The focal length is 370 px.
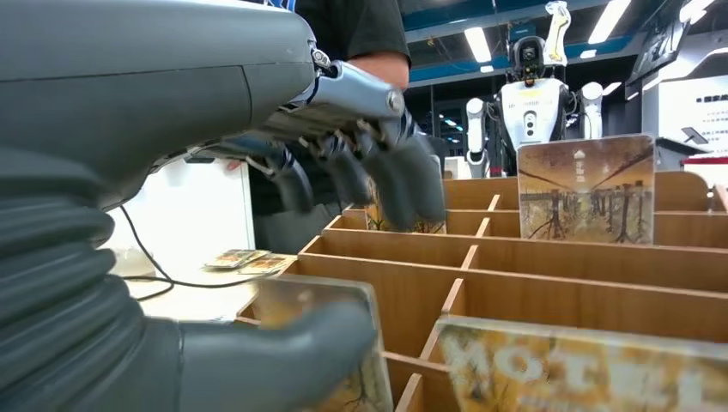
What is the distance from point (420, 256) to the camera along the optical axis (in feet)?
0.60

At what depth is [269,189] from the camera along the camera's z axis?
729mm

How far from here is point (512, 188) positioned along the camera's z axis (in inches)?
8.25

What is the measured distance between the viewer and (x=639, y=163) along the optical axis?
161 millimetres

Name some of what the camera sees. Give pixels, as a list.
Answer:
- card (367, 384)

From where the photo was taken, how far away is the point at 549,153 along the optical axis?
0.17m

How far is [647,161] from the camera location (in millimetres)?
160
